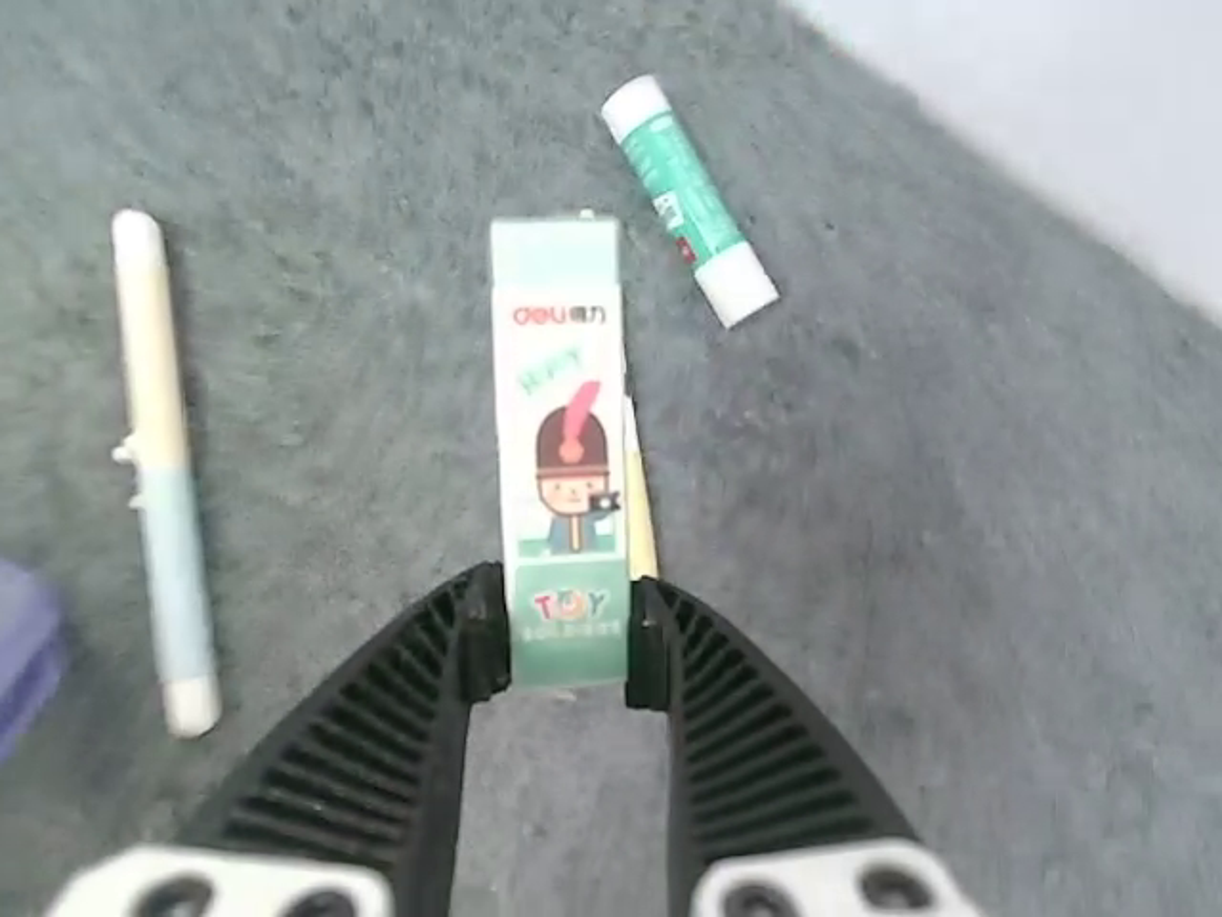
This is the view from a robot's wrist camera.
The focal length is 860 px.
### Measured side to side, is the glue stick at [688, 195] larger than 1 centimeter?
Yes

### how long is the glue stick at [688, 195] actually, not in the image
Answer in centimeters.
I'd put the glue stick at [688, 195] at 8.5 centimeters.

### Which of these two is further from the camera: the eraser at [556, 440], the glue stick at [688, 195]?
The glue stick sits farther back.

